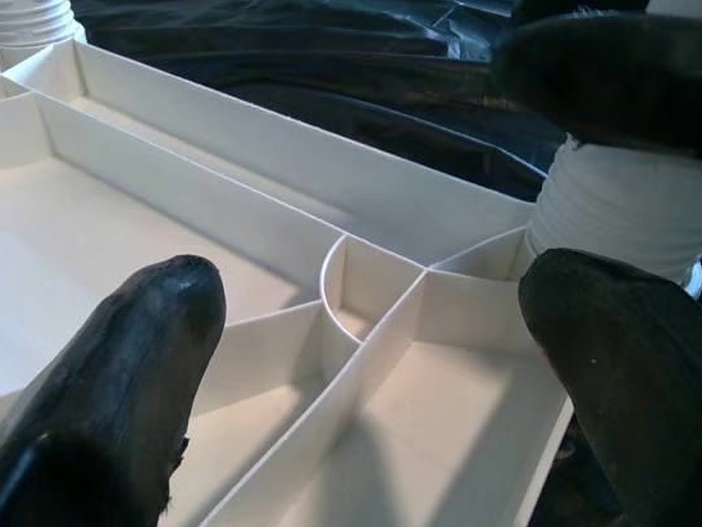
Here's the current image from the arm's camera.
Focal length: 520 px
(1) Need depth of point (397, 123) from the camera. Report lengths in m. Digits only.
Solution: 0.309
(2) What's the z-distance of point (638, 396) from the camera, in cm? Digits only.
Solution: 6.8
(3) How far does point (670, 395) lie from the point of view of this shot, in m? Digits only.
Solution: 0.063
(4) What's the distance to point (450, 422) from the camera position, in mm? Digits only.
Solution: 154
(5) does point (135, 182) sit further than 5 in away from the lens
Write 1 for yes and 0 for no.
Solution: 1
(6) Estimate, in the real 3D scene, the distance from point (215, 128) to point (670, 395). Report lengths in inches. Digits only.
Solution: 8.7
